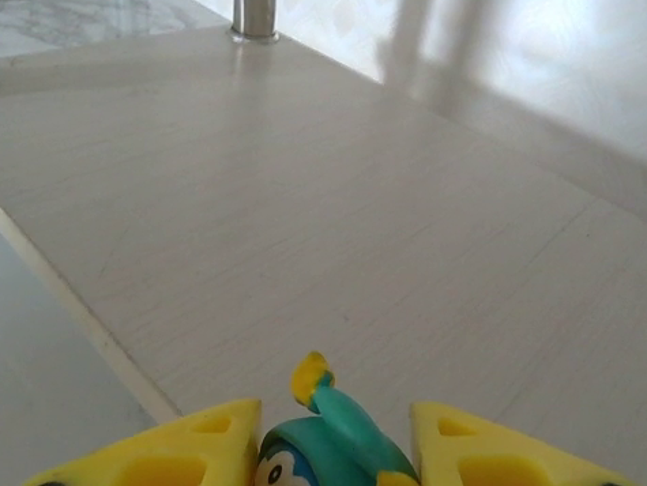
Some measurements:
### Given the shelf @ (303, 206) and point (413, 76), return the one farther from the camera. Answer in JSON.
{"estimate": "point (413, 76)"}

